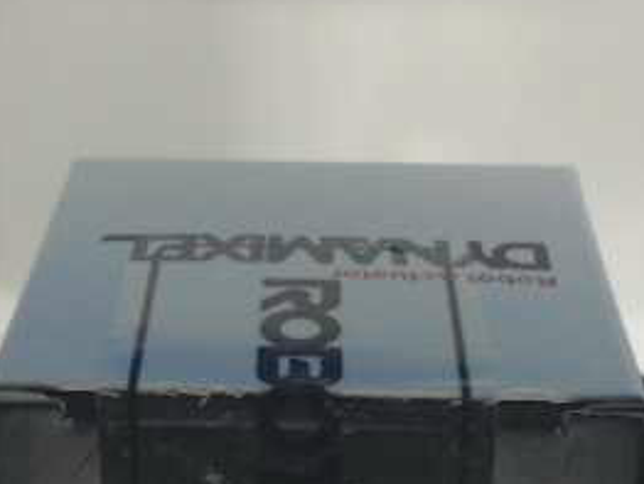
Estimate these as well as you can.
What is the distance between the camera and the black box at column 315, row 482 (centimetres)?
~14.0 cm
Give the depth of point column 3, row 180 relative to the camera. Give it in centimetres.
~23.8 cm
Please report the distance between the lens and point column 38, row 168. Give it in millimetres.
~238 mm
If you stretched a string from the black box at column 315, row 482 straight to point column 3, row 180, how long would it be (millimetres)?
~113 mm
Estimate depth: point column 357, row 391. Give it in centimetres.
~13.7 cm
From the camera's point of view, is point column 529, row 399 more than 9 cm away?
yes
